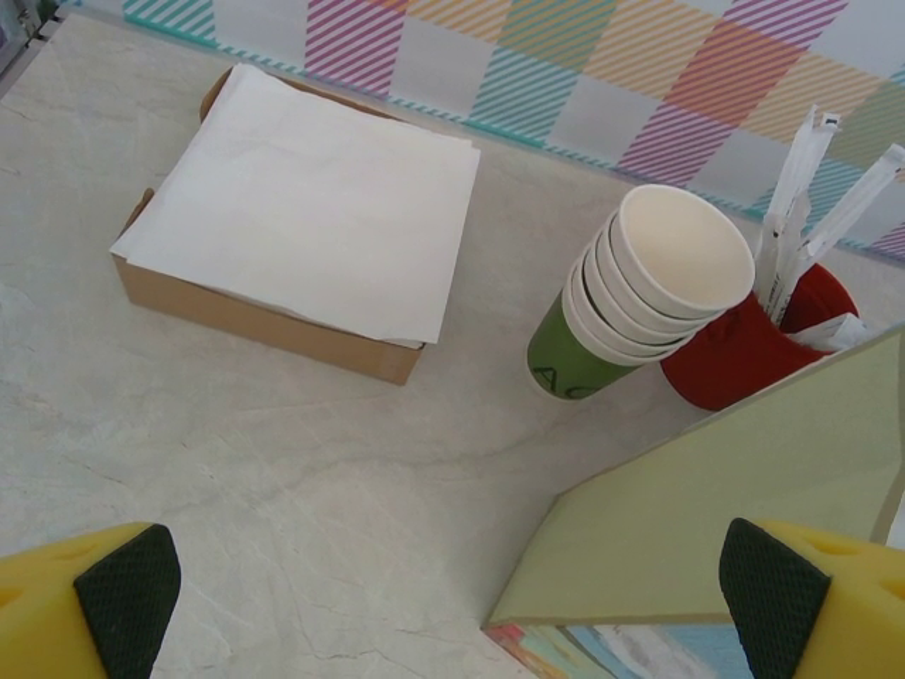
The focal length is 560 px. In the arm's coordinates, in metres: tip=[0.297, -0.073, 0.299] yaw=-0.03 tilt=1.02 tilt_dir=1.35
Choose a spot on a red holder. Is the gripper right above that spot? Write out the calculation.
Red holder: pixel (757, 347)
Going straight down, the gripper lands at: (306, 638)
Offset right in the image: about 0.292 m
Offset up in the image: about 0.185 m
Image right, in the arm's axes = (cos(yaw), sin(yaw)) = (cos(-0.03), sin(-0.03)) = (1.000, -0.030)
Image up, in the arm's axes = (-sin(yaw), cos(yaw)) = (0.030, 1.000)
Move = offset right * image right + offset up * image up = 0.292 * (1.000, -0.030) + 0.185 * (0.030, 1.000) = (0.298, 0.176) m
Target = tip + move = (0.297, -0.073) + (0.298, 0.176) = (0.595, 0.103) m
Distance to move = sqrt(0.298^2 + 0.176^2) = 0.346 m
Lined up (within 0.02 m)? 0.346 >= 0.02, so no
